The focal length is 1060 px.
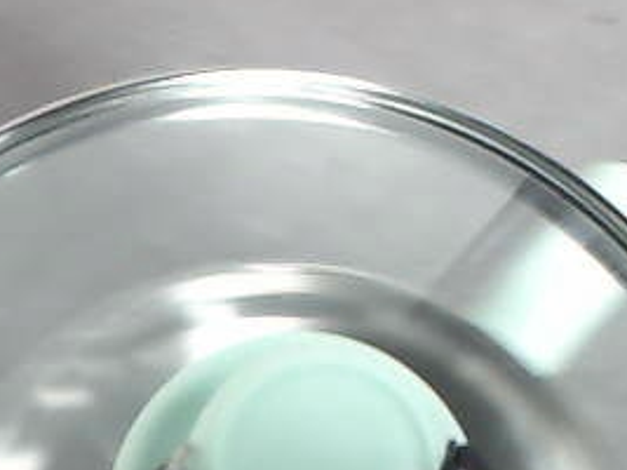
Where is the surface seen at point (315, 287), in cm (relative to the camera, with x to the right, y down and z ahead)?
(0.0, 0.9, 18.3)

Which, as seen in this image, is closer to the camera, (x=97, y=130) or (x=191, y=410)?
(x=191, y=410)

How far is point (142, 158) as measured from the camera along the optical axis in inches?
7.10

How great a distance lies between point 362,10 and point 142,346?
0.33 metres

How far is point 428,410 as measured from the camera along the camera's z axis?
4.34 inches

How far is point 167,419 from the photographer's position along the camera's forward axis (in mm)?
127

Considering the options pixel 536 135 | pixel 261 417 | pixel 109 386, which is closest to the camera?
pixel 261 417

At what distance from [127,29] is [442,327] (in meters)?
0.32

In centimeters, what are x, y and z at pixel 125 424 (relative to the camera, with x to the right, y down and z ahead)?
(-2.9, 3.0, 16.7)

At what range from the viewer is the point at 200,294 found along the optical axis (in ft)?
0.59

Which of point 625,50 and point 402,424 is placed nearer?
point 402,424

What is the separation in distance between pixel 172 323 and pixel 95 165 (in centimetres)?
2.9

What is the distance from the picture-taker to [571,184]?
17.6cm

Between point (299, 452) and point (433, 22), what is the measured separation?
1.303 ft

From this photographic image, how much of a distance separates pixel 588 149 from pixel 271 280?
0.31m

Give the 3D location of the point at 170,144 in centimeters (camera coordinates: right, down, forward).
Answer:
(-2.4, -1.5, 18.1)

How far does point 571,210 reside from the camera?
184 mm

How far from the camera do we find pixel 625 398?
0.17 m

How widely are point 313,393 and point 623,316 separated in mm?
86

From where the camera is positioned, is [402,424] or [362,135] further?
[362,135]

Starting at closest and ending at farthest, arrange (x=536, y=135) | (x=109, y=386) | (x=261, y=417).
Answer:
(x=261, y=417)
(x=109, y=386)
(x=536, y=135)

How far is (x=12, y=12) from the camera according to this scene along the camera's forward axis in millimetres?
464

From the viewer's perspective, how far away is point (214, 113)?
0.598 ft
